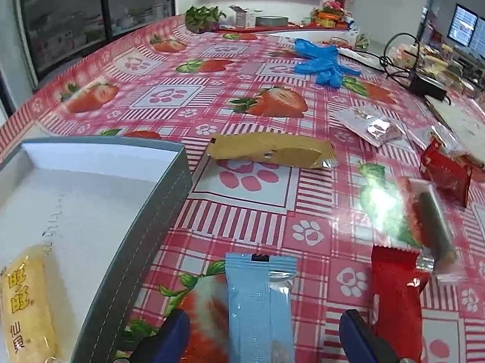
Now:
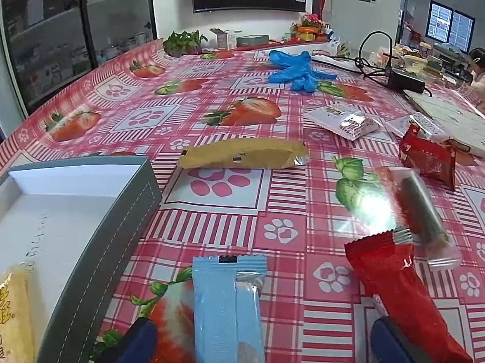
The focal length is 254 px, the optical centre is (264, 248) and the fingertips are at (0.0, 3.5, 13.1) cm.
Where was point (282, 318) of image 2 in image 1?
[307, 318]
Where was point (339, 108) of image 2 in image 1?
[365, 111]
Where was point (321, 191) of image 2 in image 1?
[346, 196]
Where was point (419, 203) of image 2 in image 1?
[433, 219]
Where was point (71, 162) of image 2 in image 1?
[93, 140]
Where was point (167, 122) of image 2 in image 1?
[191, 103]
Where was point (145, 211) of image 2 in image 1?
[177, 200]
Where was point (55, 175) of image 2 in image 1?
[75, 152]
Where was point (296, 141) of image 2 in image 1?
[323, 140]
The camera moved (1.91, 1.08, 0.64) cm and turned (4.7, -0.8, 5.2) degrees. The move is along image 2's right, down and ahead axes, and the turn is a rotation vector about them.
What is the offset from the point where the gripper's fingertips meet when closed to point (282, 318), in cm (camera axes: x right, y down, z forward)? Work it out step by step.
Match in image 1: (307, 318)
Lens distortion: small
With the camera's turn undone = (307, 318) rotated by (-4.7, 0.8, -5.2) degrees = (319, 337)
Shift in x = 319 - 282 = 37 px
Pixels from centre = 319 - 264 = 55 px
Depth = (focal length × move right - pixels from centre × move ahead) / shift = (254 × 1.91 - 55 × 0.64) / 37 = (485.14 - 35.2) / 37 = 449.94 / 37 = 12.2 cm
Right of the camera = (x - centre x) × depth / focal length = (282 - 264) × 12.2 / 254 = 0.9 cm
Down from the camera = (y - centre y) × depth / focal length = (318 - 248) × 12.2 / 254 = 3.4 cm
From the fingertips = (right, down, depth) - fingertips = (0.9, 3.4, 12.2) - (0.0, 3.5, 13.1) = (0.9, -0.1, -0.9) cm
Between the fingers? yes
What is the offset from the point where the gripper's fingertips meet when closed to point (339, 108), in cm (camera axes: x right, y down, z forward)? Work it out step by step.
Match in image 1: (365, 111)
Lens distortion: too large to triangulate
Depth by eye ≈ 21.9 cm
Right of the camera ≈ 7.6 cm
Down from the camera ≈ -14.1 cm
From the fingertips = (right, down, depth) - fingertips = (7.6, -14.1, 21.9) - (0.0, 3.5, 13.1) = (7.6, -17.6, 8.8) cm
Between the fingers? no
